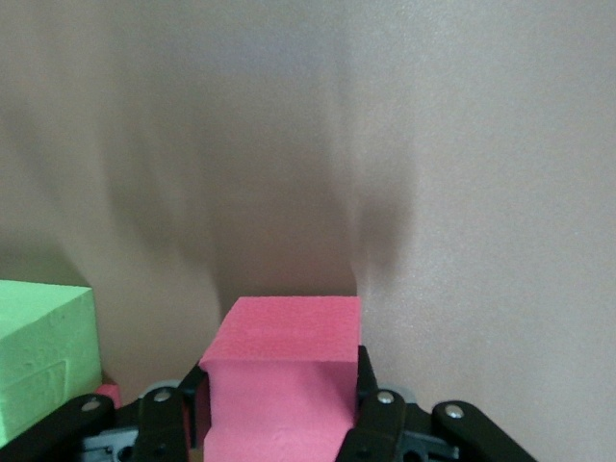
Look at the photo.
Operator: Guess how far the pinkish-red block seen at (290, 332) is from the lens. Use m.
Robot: 0.147 meters
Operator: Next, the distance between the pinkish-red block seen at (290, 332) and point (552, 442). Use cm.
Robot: 15.8 centimeters
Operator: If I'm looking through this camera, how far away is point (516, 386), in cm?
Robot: 18.7 centimeters
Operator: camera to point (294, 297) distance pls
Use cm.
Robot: 18.1 centimeters
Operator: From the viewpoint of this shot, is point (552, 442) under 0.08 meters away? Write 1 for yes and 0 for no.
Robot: 0
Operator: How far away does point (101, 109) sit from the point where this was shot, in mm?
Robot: 176 millimeters
